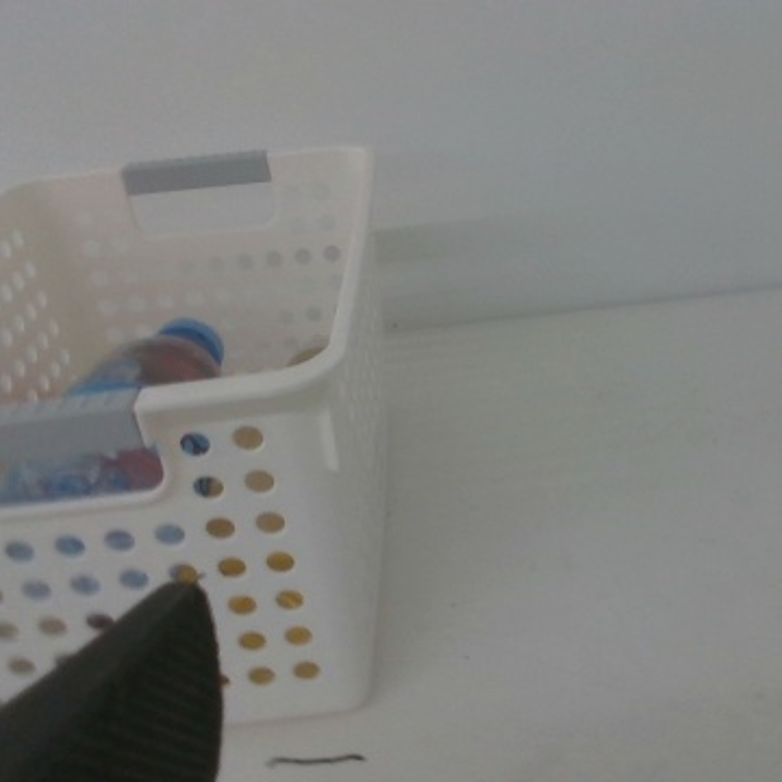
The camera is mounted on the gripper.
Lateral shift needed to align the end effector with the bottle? That's 13.3 centimeters to the left.
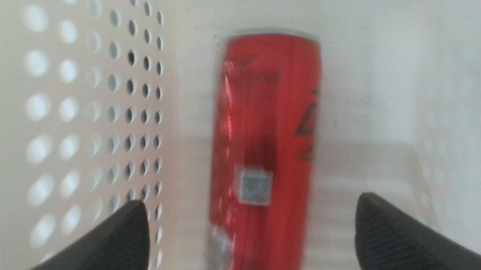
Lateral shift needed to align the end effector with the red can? That's 0.9 centimeters to the right.
